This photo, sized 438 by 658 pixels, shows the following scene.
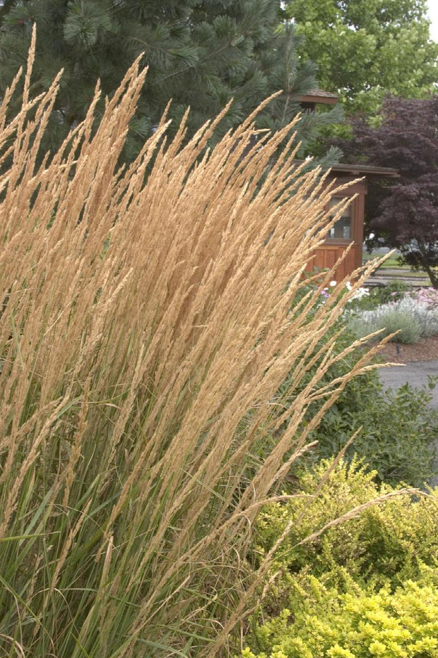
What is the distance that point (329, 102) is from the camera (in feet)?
75.6

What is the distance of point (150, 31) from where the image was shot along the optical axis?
6.97m

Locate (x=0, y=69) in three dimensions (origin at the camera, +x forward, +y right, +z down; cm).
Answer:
(724, -206, -245)

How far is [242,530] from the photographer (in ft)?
7.74

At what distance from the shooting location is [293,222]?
6.93 feet

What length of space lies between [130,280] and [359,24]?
38849mm

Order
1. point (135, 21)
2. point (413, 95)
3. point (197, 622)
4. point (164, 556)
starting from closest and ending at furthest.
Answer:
1. point (164, 556)
2. point (197, 622)
3. point (135, 21)
4. point (413, 95)

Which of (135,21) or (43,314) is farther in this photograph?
(135,21)

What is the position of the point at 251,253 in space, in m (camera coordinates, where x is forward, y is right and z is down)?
(1.66, 0.07, -0.16)

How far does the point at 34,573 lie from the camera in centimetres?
157

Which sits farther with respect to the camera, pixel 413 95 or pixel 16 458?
pixel 413 95

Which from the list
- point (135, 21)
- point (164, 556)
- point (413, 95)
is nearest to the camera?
point (164, 556)

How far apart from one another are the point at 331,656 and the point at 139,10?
669cm

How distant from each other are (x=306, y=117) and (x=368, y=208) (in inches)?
634

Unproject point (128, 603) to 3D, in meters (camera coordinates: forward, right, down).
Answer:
(1.66, -0.20, 0.60)

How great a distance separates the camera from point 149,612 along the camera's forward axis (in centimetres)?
171

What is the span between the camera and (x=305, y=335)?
173 centimetres

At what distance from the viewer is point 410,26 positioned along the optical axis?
121 ft

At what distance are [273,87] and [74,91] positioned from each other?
235 centimetres

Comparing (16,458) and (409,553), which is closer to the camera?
(16,458)

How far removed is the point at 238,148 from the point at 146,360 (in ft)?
3.16

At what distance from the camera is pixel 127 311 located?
202cm

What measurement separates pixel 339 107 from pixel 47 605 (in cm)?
775
